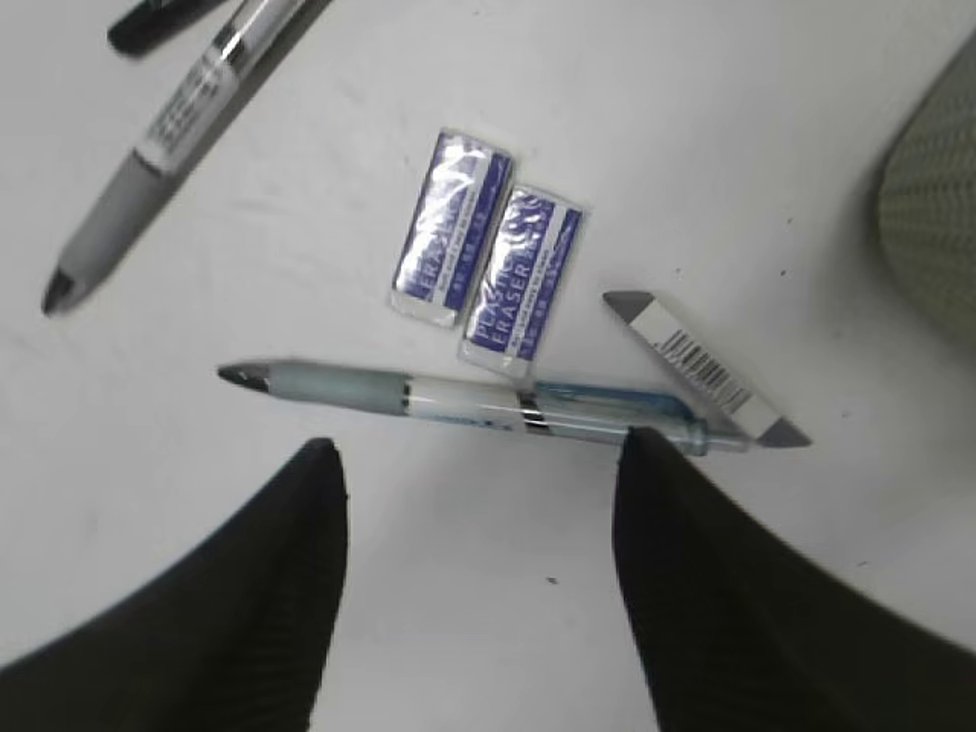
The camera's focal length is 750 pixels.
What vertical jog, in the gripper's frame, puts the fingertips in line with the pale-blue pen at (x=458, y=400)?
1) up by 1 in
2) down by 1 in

2) down by 1 in

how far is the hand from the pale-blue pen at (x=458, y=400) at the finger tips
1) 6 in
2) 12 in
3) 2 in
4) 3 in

4) 3 in

